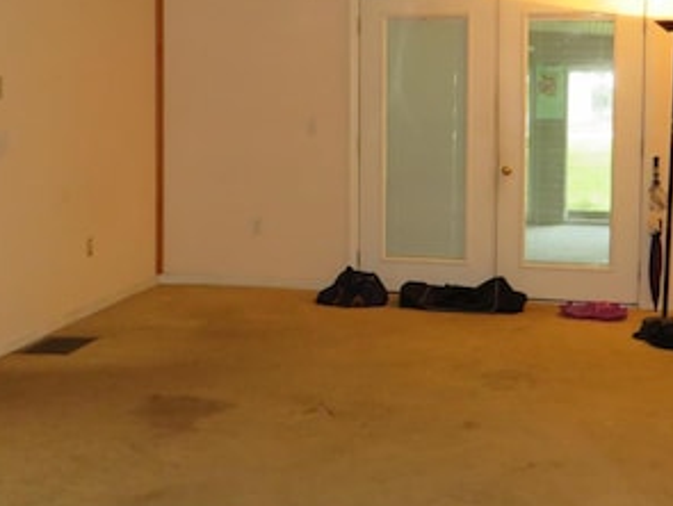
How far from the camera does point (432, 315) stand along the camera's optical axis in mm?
6406

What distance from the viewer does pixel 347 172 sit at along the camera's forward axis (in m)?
6.93

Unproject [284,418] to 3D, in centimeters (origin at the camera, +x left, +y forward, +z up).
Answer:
(23, 445, -71)

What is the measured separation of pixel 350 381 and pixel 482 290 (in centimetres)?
186

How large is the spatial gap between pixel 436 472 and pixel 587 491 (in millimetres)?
545

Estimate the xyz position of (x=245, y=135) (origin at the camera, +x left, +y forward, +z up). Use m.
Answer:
(0.65, 7.09, 0.83)

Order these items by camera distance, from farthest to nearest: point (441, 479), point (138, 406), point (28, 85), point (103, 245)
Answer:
point (103, 245), point (28, 85), point (138, 406), point (441, 479)

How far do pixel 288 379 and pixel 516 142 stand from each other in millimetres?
2527

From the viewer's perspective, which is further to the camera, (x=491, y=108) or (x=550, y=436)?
(x=491, y=108)

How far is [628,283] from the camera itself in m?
6.64

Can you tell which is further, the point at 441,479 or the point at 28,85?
the point at 28,85

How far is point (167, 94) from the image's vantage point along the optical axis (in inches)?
283

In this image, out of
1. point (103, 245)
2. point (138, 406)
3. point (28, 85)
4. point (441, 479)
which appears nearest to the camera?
point (441, 479)

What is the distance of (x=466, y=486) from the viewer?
3.75 metres

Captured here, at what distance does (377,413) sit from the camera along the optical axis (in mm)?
4519

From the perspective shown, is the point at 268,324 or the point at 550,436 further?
the point at 268,324

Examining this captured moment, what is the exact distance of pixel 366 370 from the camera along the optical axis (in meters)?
5.19

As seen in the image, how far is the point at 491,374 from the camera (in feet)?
16.8

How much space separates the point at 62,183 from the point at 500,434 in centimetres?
311

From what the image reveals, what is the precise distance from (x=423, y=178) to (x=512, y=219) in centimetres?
66

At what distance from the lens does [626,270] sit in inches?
261

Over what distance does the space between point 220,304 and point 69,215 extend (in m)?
1.17

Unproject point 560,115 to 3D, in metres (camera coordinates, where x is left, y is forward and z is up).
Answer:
(-1.46, 6.57, 0.90)
